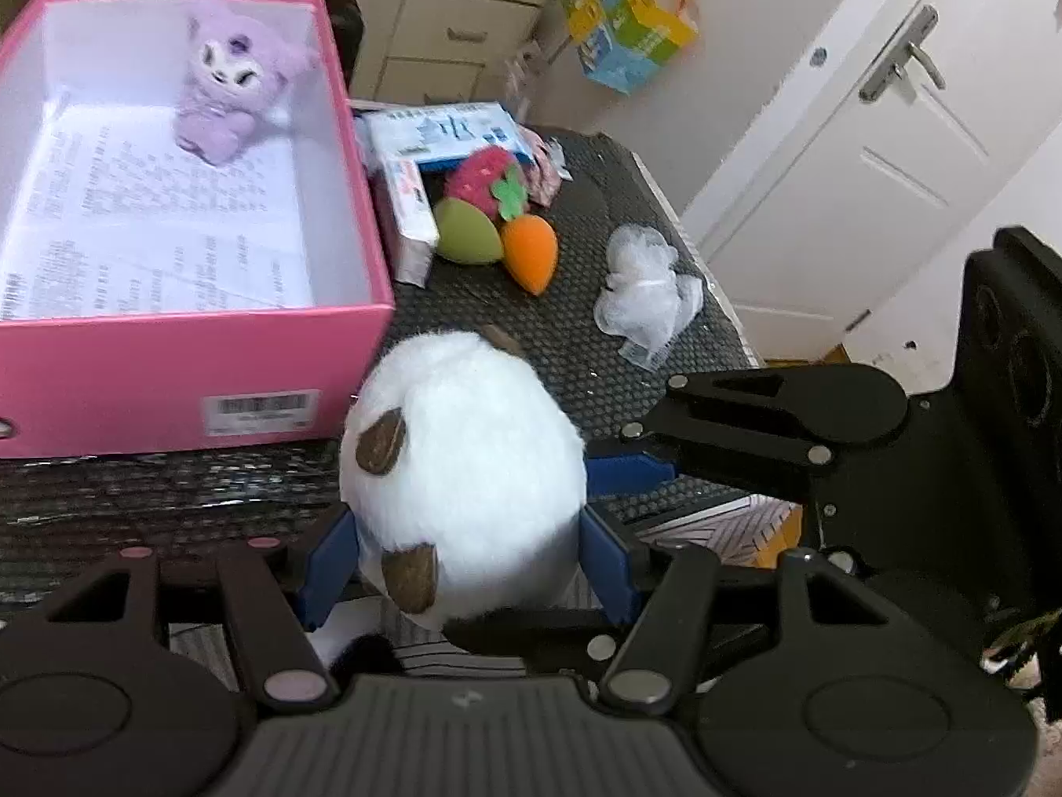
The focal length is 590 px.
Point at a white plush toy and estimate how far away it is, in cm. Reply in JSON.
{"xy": [464, 477], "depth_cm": 13.8}
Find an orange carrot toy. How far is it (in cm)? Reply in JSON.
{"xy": [530, 255], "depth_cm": 38.7}
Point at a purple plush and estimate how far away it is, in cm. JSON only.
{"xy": [235, 83], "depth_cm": 32.1}
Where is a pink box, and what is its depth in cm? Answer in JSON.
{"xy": [142, 366], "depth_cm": 19.3}
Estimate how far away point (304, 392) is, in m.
0.242
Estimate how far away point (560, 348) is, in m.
0.388
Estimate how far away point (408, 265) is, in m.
0.356
